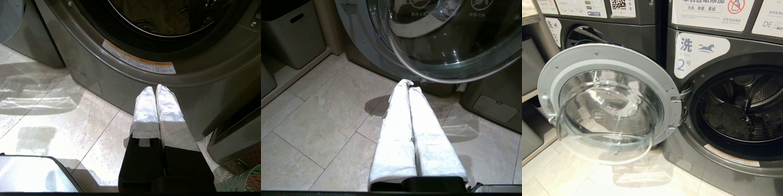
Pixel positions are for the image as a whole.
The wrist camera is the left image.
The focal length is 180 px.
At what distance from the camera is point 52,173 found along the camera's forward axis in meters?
0.44

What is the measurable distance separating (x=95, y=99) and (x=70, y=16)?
0.41m

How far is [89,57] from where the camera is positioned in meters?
0.59

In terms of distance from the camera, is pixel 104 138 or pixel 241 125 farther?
pixel 104 138

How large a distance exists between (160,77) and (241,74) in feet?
0.70

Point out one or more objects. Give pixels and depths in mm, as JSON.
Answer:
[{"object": "dark olive-grey garment", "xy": [156, 15], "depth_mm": 623}, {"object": "dark grey front-loading washer", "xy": [210, 71], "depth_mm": 397}]

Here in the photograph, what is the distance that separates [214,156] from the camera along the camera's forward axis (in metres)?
0.68

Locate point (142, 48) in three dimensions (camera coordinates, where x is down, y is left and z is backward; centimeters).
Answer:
(-13.7, -3.3, -48.1)

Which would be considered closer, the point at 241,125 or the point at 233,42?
the point at 233,42

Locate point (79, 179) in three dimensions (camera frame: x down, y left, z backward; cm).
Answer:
(30.9, 19.5, -67.3)

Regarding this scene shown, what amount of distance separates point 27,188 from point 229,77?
1.733ft

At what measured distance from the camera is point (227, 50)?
1.133 ft

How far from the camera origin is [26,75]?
0.91 meters

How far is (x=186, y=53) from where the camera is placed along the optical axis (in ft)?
1.31

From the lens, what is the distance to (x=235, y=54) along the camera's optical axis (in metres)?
0.34

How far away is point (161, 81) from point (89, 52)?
25.0cm

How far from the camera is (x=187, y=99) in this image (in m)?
0.49

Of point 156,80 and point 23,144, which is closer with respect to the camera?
point 156,80
